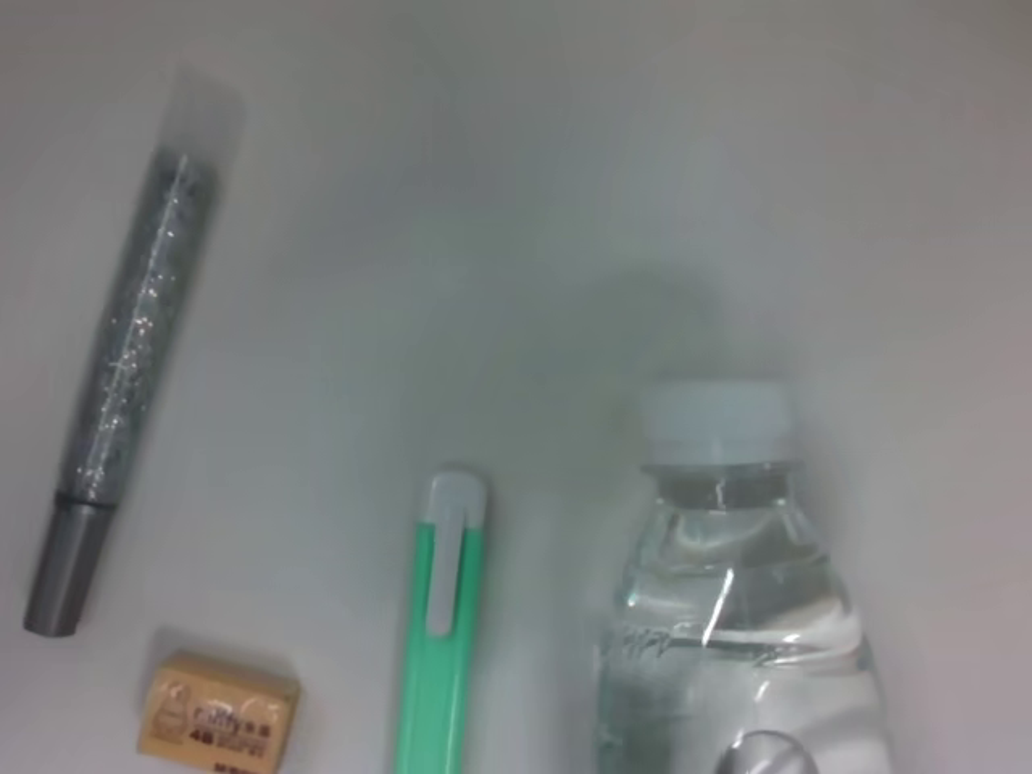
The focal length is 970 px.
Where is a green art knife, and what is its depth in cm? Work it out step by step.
Position in the image: (434, 637)
Edges: (408, 618), (475, 624)
Apparent size = √((475 - 408)² + (624 - 618)²) = 67 px
Real size ≈ 1.6 cm
Distance = focal length · real size / apparent size = 970 · 1.6 / 67 = 23.2 cm
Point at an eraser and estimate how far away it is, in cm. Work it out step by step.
Position in the image: (216, 707)
Edges: (145, 696), (287, 733)
Apparent size = √((287 - 145)² + (733 - 696)²) = 147 px
Real size ≈ 3.4 cm
Distance = focal length · real size / apparent size = 970 · 3.4 / 147 = 22.4 cm
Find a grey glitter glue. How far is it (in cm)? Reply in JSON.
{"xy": [120, 365], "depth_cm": 22.6}
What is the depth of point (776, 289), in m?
0.231
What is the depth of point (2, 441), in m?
0.234
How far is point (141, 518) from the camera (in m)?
0.235
